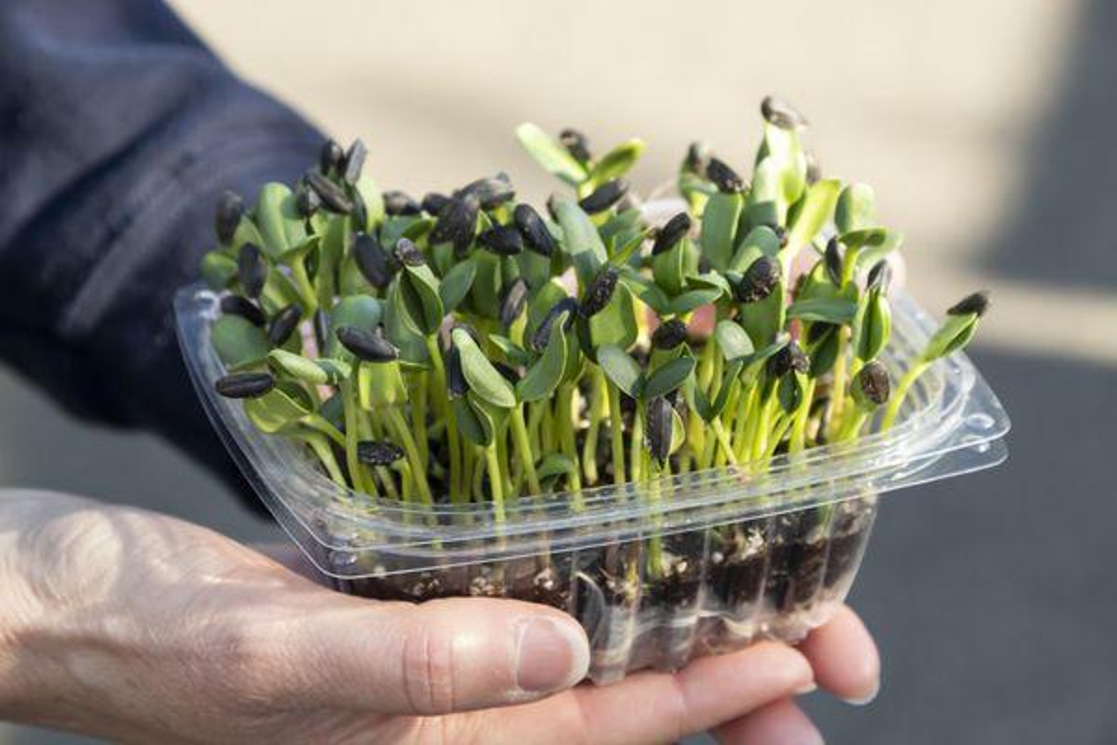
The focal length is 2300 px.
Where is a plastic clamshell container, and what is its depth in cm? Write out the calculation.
Position in the image: (611, 537)
Edges: (287, 526), (1002, 459)
Apparent size = sqrt((1002 - 287)^2 + (526 - 459)^2) = 718 px
True size: about 16.5 cm
Distance = focal length * true size / apparent size = 2300 * 16.5 / 718 = 52.9 cm
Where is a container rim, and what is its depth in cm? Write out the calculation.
Position in the image: (605, 507)
Edges: (248, 474), (1008, 429)
Apparent size = sqrt((1008 - 248)^2 + (474 - 429)^2) = 761 px
True size: about 17.3 cm
Distance = focal length * true size / apparent size = 2300 * 17.3 / 761 = 52.3 cm
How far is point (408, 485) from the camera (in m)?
0.53
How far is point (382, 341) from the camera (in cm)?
48.7
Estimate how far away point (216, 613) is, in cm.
51.8
